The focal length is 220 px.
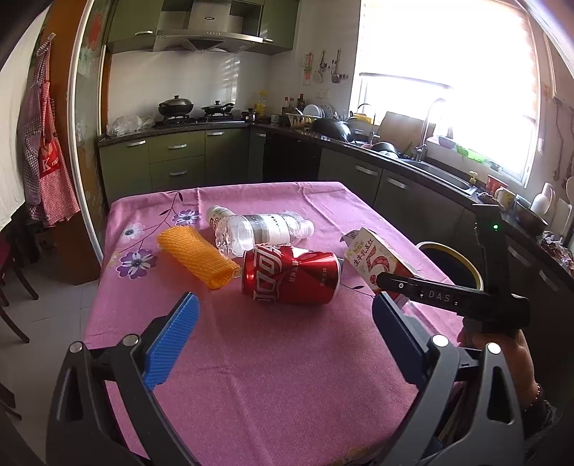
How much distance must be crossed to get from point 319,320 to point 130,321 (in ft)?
0.76

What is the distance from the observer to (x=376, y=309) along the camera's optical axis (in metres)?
0.10

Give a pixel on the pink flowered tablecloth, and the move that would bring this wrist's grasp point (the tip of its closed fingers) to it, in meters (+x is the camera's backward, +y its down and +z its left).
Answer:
[273,362], offset (-0.068, 0.095, 0.012)

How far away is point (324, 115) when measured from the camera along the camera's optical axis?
1.58 metres

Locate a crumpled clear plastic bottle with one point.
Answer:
(258, 229)

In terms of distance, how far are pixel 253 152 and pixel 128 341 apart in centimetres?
184.1

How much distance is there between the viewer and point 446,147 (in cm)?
100.5

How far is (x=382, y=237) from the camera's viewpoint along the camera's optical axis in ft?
1.43

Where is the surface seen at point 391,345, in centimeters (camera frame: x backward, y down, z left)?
(-8.3, 5.0, -4.8)

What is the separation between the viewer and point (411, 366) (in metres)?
0.07

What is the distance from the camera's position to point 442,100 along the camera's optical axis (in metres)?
0.80

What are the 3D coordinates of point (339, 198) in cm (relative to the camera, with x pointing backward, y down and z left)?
(-57.9, -9.8, -14.8)

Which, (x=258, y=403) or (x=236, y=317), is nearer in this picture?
(x=258, y=403)

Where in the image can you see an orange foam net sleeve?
(197,256)

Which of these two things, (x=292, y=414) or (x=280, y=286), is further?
(x=280, y=286)

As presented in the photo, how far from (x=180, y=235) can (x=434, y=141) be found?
1.45 m

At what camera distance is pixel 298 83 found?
176.0 centimetres

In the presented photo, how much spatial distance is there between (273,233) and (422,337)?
0.24 meters

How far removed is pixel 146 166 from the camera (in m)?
1.37

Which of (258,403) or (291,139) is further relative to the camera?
(291,139)

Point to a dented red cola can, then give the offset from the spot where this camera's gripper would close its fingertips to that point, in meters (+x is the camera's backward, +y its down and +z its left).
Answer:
(291, 274), offset (-0.101, 0.007, -0.007)
